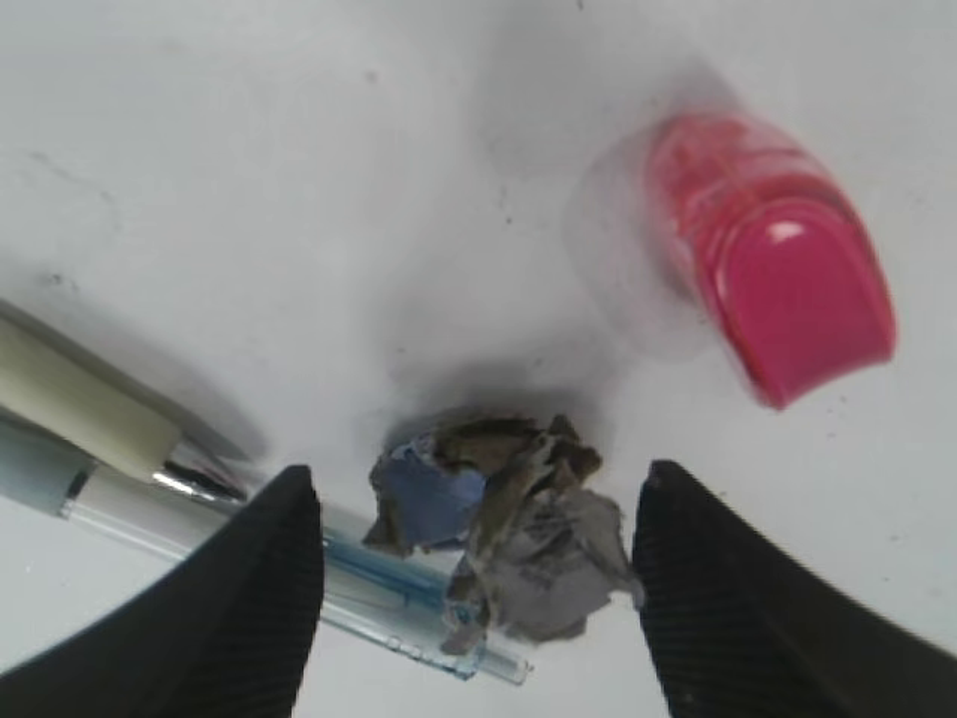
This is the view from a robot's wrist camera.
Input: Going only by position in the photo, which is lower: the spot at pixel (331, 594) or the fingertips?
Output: The spot at pixel (331, 594).
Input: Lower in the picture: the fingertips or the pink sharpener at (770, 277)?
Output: The fingertips.
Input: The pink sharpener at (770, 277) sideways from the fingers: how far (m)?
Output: 0.033 m right.
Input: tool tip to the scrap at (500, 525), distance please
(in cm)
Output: Roughly 1.1 cm.
